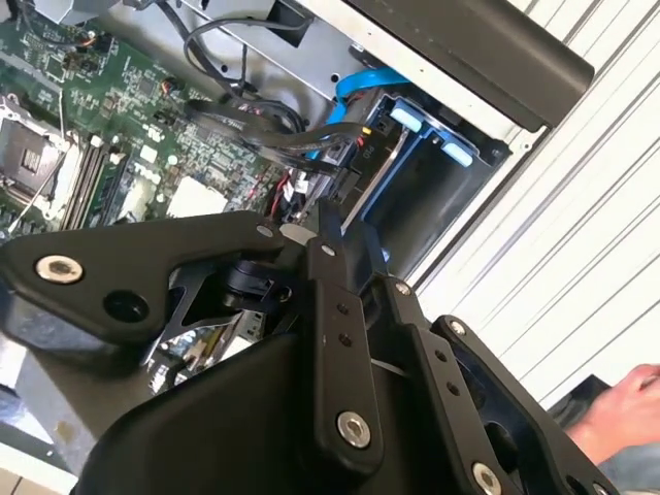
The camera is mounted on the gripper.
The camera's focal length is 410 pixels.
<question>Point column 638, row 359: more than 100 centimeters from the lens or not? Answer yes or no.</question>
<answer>no</answer>
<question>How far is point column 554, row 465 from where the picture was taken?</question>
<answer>8.0 centimeters</answer>
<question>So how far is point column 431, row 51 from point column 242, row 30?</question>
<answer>12.9 centimeters</answer>
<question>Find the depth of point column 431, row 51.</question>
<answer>17.9 centimeters</answer>
